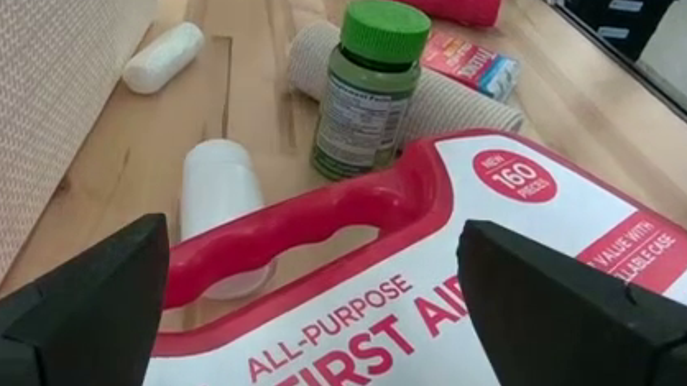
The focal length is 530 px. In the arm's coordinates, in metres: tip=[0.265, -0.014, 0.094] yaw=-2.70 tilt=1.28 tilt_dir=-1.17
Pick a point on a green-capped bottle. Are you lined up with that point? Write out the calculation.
Green-capped bottle: at (372, 66)
Spot straight below the gripper: below the image
Gap right in the image ≈ 0.063 m
Gap up in the image ≈ 0.208 m
Image right, in the arm's axes = (cos(yaw), sin(yaw)) = (cos(-2.70), sin(-2.70)) = (-0.904, -0.427)
Image up, in the arm's axes = (-sin(yaw), cos(yaw)) = (0.427, -0.904)
Move = gap right × image right + gap up × image up = 0.063 × (-0.904, -0.427) + 0.208 × (0.427, -0.904) = (0.032, -0.215) m
New position = tip + move = (0.265, -0.014) + (0.032, -0.215) = (0.297, -0.229) m
Length of the move = √(0.032² + (-0.215)²) = 0.217 m
Lined up (within 0.02 m)? 0.217 ≥ 0.02, so no
